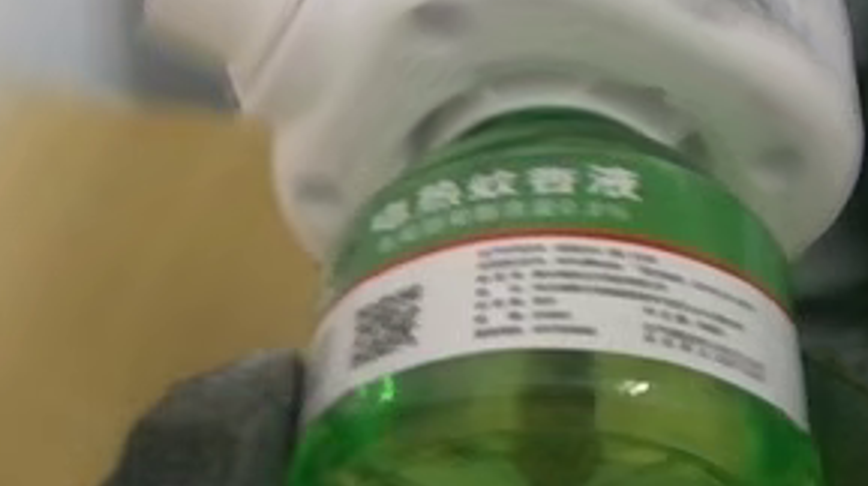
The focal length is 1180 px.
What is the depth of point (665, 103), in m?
0.10
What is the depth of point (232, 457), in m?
0.08
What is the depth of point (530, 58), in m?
0.10
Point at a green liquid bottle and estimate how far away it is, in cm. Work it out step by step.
Pixel: (560, 457)
Edges: (310, 381), (800, 381)
Apparent size = 800 - 310 = 490 px
True size ≈ 3.6 cm
Distance from the camera = focal length × true size / apparent size = 1180 × 3.6 / 490 = 8.7 cm
